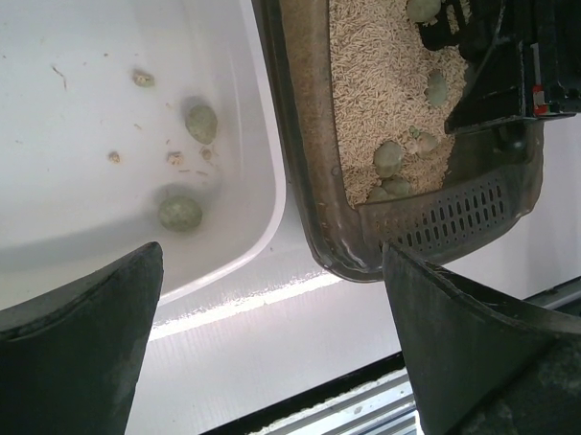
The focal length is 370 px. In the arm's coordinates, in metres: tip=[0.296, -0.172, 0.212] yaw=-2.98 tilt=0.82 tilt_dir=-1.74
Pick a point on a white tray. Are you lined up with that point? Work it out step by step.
White tray: at (56, 210)
Spot straight below the gripper: (201, 204)
Offset right in the picture: about -0.116 m
Offset up in the picture: about 0.000 m
Picture right, in the arm's axes = (cos(yaw), sin(yaw)) = (cos(-2.98), sin(-2.98)) = (-0.987, -0.161)
Picture up, in the arm's axes = (-sin(yaw), cos(yaw)) = (0.161, -0.987)
Move = offset right * picture right + offset up * picture up = -0.116 * (-0.987, -0.161) + 0.000 * (0.161, -0.987) = (0.114, 0.019) m
New position = tip + move = (0.296, -0.172) + (0.114, 0.019) = (0.410, -0.153) m
Length of the move = sqrt(0.114^2 + 0.019^2) = 0.116 m
Lined up (within 0.02 m)? 0.116 >= 0.02, so no
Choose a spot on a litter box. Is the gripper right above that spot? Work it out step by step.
Litter box: at (490, 188)
Spot straight below the gripper: (201, 204)
Offset right in the picture: about 0.264 m
Offset up in the picture: about 0.012 m
Picture right, in the arm's axes = (cos(yaw), sin(yaw)) = (cos(-2.98), sin(-2.98)) = (-0.987, -0.161)
Picture up, in the arm's axes = (-sin(yaw), cos(yaw)) = (0.161, -0.987)
Move = offset right * picture right + offset up * picture up = 0.264 * (-0.987, -0.161) + 0.012 * (0.161, -0.987) = (-0.259, -0.054) m
New position = tip + move = (0.296, -0.172) + (-0.259, -0.054) = (0.037, -0.226) m
Length of the move = sqrt((-0.259)^2 + (-0.054)^2) = 0.265 m
Lined up (within 0.02 m)? 0.265 >= 0.02, so no
